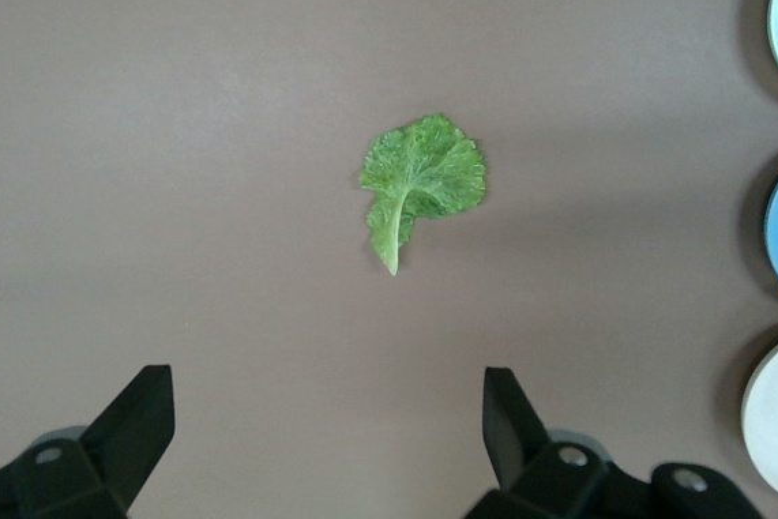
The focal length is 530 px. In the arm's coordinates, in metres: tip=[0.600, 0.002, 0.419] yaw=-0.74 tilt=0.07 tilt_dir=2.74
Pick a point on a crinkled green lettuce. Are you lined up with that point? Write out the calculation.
Crinkled green lettuce: pixel (425, 170)
Going straight down, the gripper lands at: (375, 212)
Error right in the picture ≈ 0.054 m
Error up in the picture ≈ 0.046 m
Picture right, in the arm's axes = (cos(yaw), sin(yaw)) = (cos(-0.74), sin(-0.74)) = (0.738, -0.674)
Picture up, in the arm's axes = (-sin(yaw), cos(yaw)) = (0.674, 0.738)
Move = error right · picture right + error up · picture up = 0.054 · (0.738, -0.674) + 0.046 · (0.674, 0.738) = (0.071, -0.002) m
Target = tip + move = (0.600, 0.002) + (0.071, -0.002) = (0.671, 0.000) m
Length of the move = √(0.071² + (-0.002)²) = 0.071 m
Lined up (within 0.02 m)? 0.071 ≥ 0.02, so no
